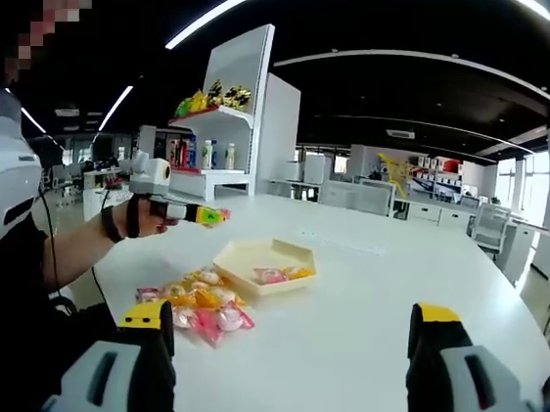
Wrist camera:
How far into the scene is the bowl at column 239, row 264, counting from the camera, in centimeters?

about 42.6 cm

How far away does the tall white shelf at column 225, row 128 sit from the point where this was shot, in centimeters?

about 136.1 cm

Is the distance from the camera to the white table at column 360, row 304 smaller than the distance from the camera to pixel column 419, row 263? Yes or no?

yes

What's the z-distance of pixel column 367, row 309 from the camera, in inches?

about 11.5 in

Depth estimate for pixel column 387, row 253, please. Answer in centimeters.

about 52.7 cm

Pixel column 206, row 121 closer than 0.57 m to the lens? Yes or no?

no

